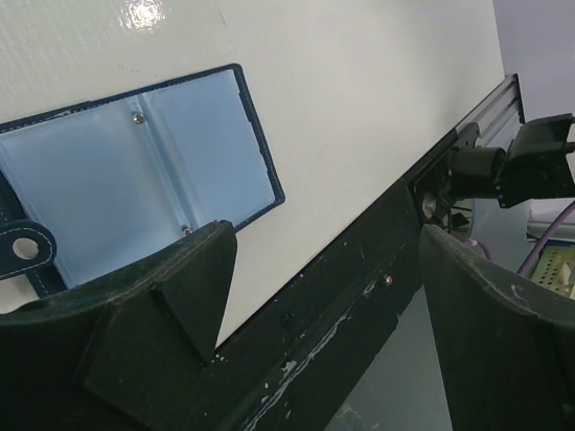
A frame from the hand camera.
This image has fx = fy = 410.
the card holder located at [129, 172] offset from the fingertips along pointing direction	5.8 cm.
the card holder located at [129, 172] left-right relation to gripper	Left.
